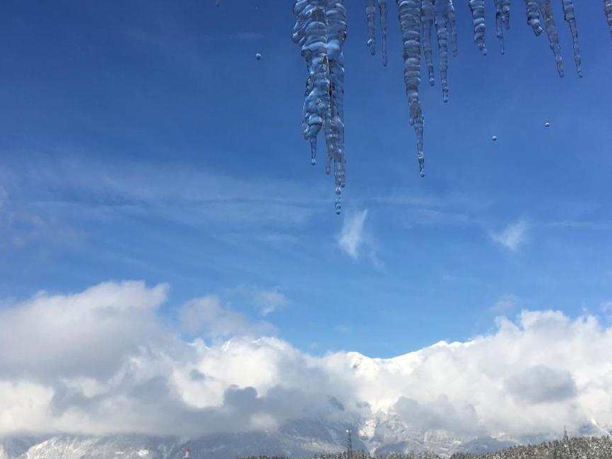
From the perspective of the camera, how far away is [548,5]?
2373mm

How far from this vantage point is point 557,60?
2.46 m

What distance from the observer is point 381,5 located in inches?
91.6

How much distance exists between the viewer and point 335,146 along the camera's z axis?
2457 mm
